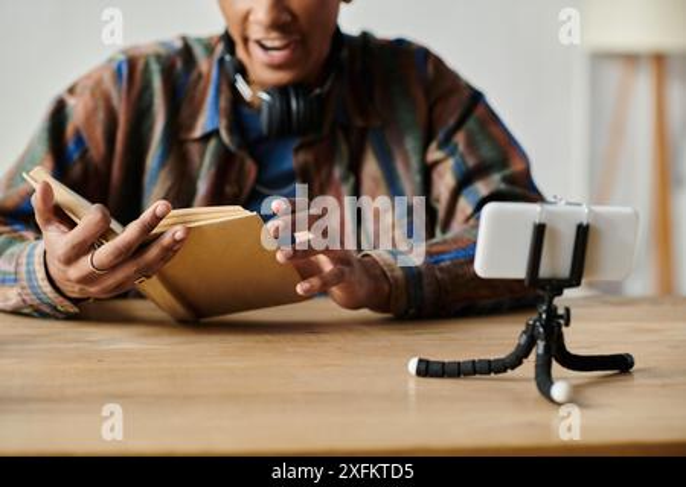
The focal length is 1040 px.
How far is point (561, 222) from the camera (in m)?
1.014
